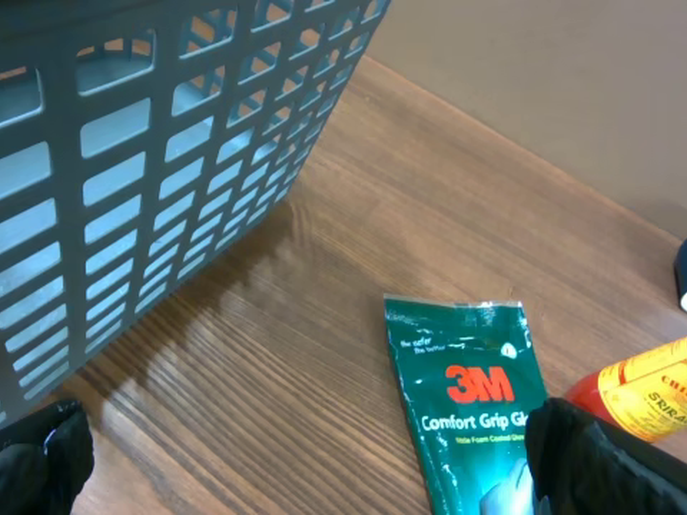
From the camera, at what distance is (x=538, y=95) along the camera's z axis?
635 millimetres

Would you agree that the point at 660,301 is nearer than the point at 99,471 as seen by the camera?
No

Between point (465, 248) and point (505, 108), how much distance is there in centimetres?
27.7

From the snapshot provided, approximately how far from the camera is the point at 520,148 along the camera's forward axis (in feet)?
2.205

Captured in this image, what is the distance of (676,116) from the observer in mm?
586

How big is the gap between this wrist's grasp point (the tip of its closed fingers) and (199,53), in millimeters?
128

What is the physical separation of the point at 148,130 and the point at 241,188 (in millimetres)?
130

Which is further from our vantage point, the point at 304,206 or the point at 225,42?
the point at 304,206

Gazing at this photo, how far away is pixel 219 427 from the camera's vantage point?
0.301 m

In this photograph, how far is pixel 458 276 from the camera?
1.530 feet

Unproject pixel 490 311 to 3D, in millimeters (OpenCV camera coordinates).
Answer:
(132, 49, 428)

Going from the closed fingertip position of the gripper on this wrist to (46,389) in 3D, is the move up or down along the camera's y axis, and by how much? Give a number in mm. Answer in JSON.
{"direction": "down", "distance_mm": 40}

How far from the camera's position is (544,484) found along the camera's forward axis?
0.317 ft

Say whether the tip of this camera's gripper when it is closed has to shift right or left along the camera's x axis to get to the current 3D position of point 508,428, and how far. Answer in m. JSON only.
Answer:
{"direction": "right", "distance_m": 0.131}

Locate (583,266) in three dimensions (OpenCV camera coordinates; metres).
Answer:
(0.275, 0.011, 0.549)

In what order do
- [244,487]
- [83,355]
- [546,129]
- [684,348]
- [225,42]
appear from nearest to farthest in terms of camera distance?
[225,42] → [83,355] → [244,487] → [684,348] → [546,129]

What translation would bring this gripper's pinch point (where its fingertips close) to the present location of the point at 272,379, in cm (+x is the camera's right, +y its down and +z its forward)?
(-4.5, 5.4, 23.8)

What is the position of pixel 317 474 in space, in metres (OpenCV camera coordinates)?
(-0.018, 0.143, 0.304)

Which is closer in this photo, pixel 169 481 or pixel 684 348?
pixel 169 481

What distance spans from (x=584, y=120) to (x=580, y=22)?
0.125 metres

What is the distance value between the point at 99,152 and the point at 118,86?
2.4 cm

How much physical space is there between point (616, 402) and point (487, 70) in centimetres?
46.1

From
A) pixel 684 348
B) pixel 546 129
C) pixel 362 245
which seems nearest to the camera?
pixel 684 348

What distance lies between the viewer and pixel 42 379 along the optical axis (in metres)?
0.233

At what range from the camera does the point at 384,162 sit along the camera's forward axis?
21.32 inches

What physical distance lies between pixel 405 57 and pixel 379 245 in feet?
1.182

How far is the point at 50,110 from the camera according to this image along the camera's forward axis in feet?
0.387
